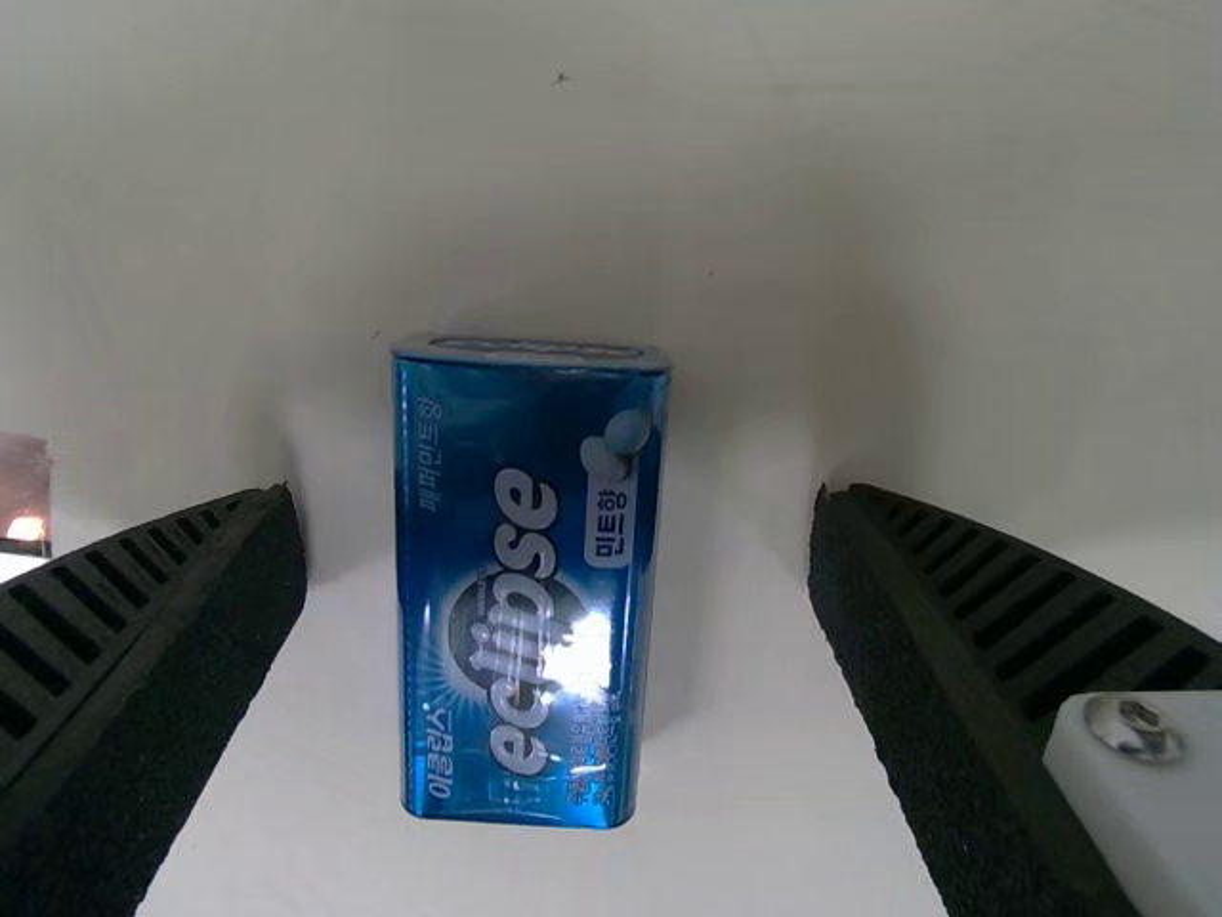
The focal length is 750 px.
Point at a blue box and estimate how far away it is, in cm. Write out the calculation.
Position in the image: (527, 444)
Edges: (400, 575), (650, 589)
Size in the image = sqrt((650 - 400)^2 + (589 - 575)^2) = 250 px
True size: about 3.6 cm
Distance from the camera = focal length * true size / size in the image = 750 * 3.6 / 250 = 10.8 cm
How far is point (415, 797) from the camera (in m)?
0.117
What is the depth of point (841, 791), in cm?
14.3
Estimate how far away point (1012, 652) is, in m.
0.075
